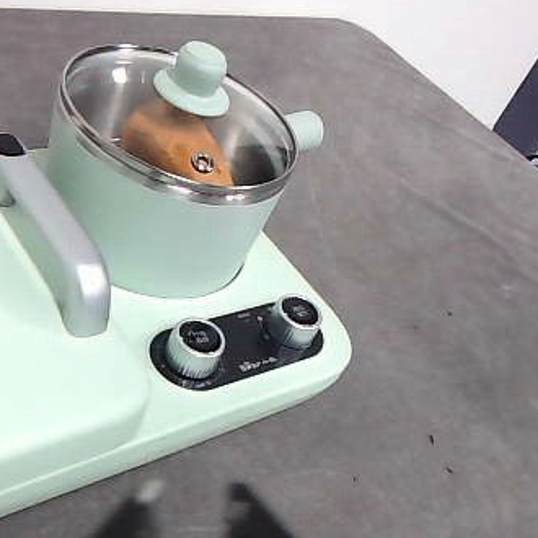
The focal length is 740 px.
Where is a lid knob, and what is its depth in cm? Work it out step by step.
Location: (191, 85)
Edges: (177, 59), (227, 110)
Size in the image = √((227 - 177)² + (110 - 59)²) = 71 px
True size ≈ 4.2 cm
Distance = focal length · true size / size in the image = 740 · 4.2 / 71 = 43.8 cm
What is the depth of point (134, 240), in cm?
44.6
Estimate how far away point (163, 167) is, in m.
0.46
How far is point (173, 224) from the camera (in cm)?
43.6
